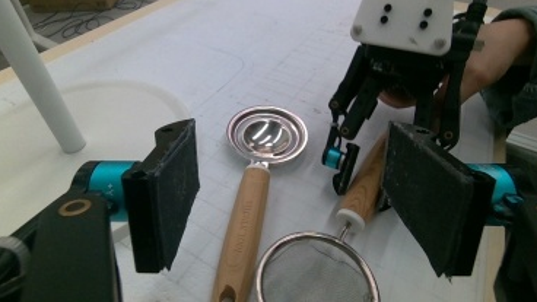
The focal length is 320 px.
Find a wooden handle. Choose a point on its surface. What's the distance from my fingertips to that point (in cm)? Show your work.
Where the fingertips would meet: at (289, 144), depth: about 11.2 cm
Wooden handle: at (240, 251), depth: about 19.8 cm
Forward = object depth - fingertip depth = 19.8 - 11.2 = 8.6 cm
Right of the fingertips: about -2.3 cm
Down from the fingertips: about 7.3 cm
Total distance = sqrt(forward^2 + right^2 + down^2) = sqrt(8.6^2 + (-2.3)^2 + 7.3^2) = 11.5 cm
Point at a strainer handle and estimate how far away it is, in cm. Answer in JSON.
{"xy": [359, 202], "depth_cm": 21.7}
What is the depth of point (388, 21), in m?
0.174
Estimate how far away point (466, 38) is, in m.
0.173
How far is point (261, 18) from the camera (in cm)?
51.1
